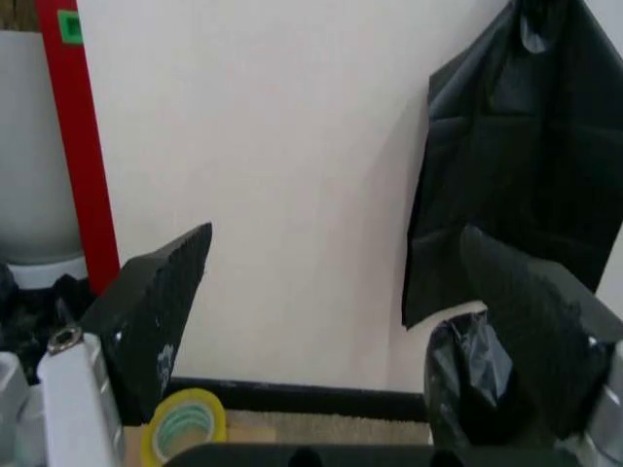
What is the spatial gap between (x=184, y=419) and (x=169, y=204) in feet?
0.85

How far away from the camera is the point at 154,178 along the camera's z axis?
48.6 centimetres

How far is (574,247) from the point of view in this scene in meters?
0.44

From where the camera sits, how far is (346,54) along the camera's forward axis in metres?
0.42

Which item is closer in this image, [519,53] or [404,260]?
[519,53]

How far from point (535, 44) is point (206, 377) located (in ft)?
2.16

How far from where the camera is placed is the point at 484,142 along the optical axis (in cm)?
41.5

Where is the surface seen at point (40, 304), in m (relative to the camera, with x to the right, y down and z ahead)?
(-0.653, 0.124, 0.752)

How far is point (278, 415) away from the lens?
24.18 inches

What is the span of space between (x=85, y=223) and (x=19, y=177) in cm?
17.7

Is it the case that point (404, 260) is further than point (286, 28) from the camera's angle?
Yes

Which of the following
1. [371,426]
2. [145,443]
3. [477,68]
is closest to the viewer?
[477,68]

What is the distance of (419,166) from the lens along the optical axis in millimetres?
469

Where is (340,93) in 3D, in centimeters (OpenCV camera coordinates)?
(4.3, -14.9, 44.0)

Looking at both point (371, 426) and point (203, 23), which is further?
point (371, 426)

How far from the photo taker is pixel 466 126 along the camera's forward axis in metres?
0.40

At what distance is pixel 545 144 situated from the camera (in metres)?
0.42

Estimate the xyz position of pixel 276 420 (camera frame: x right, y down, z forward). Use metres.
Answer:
(-0.062, 0.268, 0.604)

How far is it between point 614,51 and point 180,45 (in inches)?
21.67

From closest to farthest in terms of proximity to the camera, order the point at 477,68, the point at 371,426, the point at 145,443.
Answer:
the point at 477,68
the point at 145,443
the point at 371,426

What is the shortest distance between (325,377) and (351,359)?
0.06 m

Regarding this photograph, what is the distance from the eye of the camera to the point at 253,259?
1.719 ft

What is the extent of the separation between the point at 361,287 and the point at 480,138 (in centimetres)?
24.7
